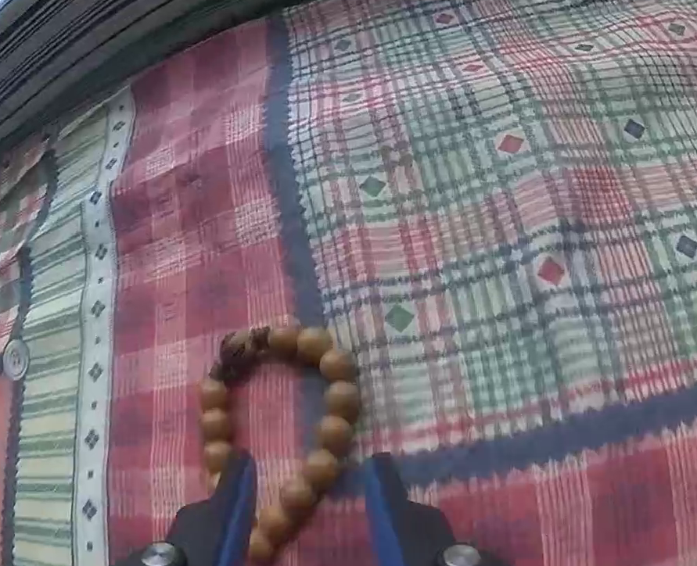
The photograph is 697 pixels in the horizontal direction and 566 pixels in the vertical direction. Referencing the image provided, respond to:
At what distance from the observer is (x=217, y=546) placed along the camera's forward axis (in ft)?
0.253

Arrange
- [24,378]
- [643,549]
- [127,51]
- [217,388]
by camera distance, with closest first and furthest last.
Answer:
[643,549], [217,388], [24,378], [127,51]

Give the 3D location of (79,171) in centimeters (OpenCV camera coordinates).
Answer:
(-16.3, -7.3, 25.8)

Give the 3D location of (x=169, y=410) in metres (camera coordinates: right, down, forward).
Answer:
(-0.070, 0.049, 0.173)

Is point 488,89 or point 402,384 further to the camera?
point 488,89

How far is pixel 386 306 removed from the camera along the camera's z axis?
0.159 m

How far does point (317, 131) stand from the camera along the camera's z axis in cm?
19.9

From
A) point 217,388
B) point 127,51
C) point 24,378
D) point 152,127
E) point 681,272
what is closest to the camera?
point 681,272

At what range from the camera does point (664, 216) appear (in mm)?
139

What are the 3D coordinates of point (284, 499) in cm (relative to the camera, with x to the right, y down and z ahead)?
(-1.9, 6.6, 13.5)

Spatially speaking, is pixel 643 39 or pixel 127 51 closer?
pixel 643 39

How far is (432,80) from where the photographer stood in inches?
7.53

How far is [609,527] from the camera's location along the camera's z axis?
10.6 cm

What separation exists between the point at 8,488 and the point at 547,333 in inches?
10.11

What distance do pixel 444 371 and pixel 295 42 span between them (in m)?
0.188

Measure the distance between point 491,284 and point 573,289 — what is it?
2.7cm

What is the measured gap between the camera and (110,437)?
177 mm

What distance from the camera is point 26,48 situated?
255 millimetres

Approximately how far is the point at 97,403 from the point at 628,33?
295 mm

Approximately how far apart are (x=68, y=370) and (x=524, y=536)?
0.207 meters

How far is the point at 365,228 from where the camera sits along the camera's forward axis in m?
0.173

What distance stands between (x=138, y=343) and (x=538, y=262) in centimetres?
16.1

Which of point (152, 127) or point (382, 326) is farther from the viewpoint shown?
point (152, 127)
